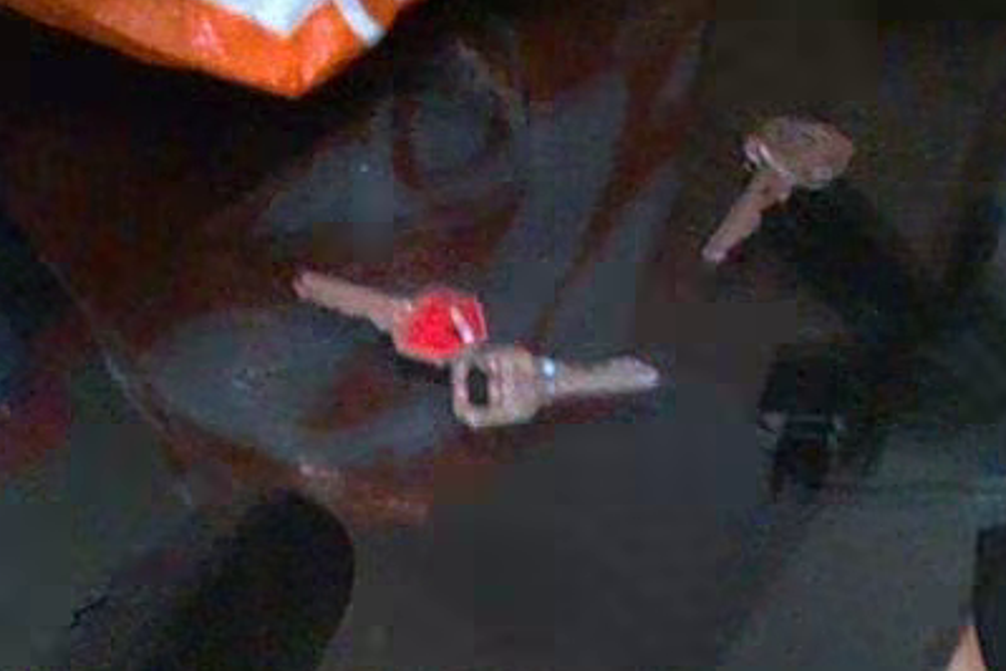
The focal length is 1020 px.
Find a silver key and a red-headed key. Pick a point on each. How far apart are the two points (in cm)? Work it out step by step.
Silver key: pixel (500, 382), depth ≈ 23.2 cm
Red-headed key: pixel (434, 324), depth ≈ 23.9 cm
Gap in the image plane ≈ 2.1 cm
Depth gap = 23.9 - 23.2 = 0.7 cm
Total distance = √(gap in the image plane² + depth gap²) = √(2.1² + 0.7²) = 2.2 cm
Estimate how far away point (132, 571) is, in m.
0.077
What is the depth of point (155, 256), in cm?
25.4
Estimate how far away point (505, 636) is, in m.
0.210
